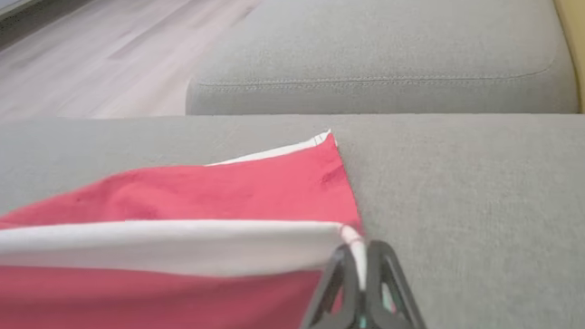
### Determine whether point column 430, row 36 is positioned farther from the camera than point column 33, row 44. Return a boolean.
false

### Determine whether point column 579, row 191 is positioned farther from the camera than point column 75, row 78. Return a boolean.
false

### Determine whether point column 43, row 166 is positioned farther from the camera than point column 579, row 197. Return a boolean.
true

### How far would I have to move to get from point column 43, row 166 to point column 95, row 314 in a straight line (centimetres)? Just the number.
37

